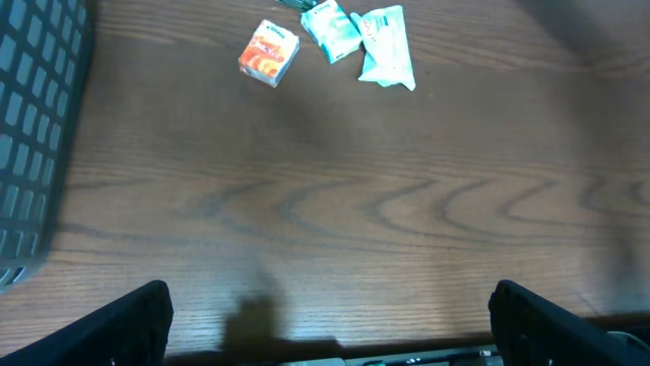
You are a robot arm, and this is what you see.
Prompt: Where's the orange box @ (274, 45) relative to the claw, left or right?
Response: left

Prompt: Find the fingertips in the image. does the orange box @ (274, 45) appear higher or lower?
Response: higher

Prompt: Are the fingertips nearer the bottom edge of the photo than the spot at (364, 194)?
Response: yes

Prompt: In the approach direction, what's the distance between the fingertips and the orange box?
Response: 0.385 m

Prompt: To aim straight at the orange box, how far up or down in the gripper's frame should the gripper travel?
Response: 0.046 m up

